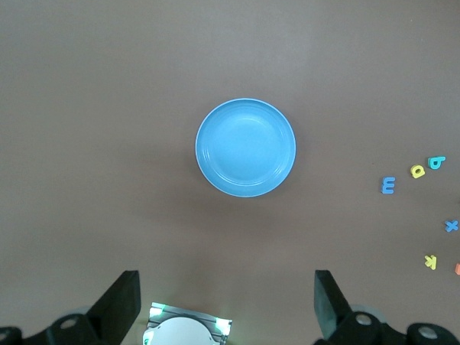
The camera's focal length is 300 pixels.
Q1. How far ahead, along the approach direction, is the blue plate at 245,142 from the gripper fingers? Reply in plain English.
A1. The remaining forward travel before the fingers are even with the blue plate at 245,142 is 440 millimeters.

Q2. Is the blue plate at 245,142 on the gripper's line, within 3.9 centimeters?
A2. No.

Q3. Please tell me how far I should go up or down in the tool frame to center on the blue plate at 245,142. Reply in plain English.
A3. The up/down offset of the blue plate at 245,142 from the tool axis, in the gripper frame, is 68 millimeters up.

